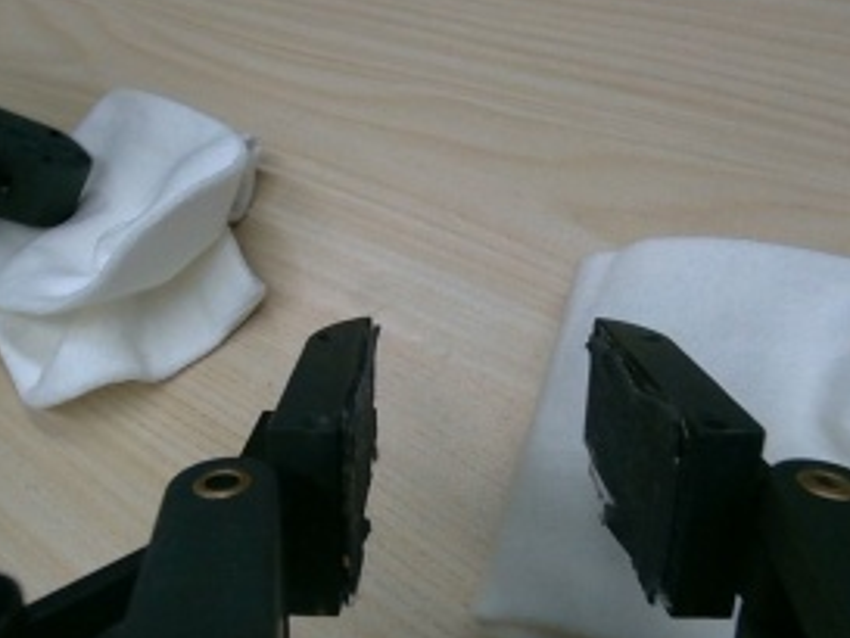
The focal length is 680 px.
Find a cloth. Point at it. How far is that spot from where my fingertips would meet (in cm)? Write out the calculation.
Where the fingertips would meet: pixel (475, 368), depth ≈ 11.2 cm
Cloth: pixel (110, 294), depth ≈ 16.1 cm
Forward = object depth - fingertip depth = 16.1 - 11.2 = 4.9 cm
Right of the fingertips ≈ -8.3 cm
Down from the fingertips ≈ -1.5 cm
Total distance = √(forward² + right² + down²) = √(4.9² + (-8.3)² + (-1.5)²) = 9.8 cm
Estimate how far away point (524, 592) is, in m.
0.127
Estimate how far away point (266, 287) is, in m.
0.179
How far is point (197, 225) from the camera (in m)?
0.168
